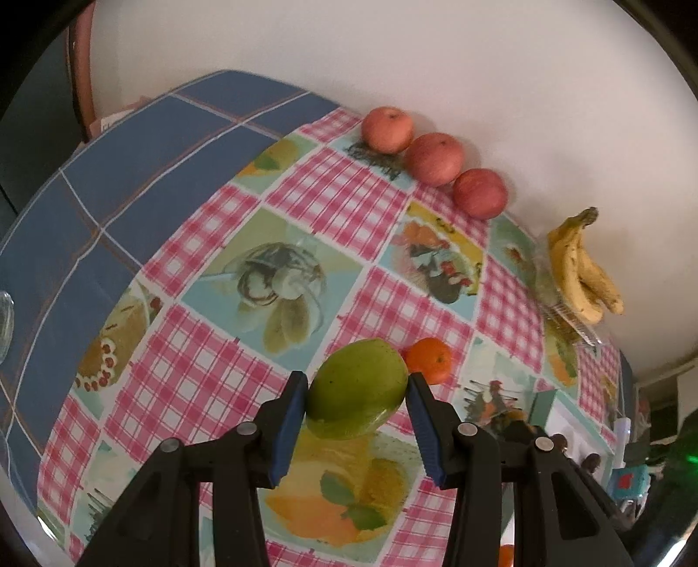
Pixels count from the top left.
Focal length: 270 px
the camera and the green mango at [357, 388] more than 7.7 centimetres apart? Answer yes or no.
Yes.
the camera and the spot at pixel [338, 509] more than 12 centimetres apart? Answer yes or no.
Yes.
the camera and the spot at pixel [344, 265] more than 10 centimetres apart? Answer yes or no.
Yes.
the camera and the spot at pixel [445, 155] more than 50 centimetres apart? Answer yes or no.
No.
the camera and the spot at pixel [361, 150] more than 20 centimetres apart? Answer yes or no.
Yes.
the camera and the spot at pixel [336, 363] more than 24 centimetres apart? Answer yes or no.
No.
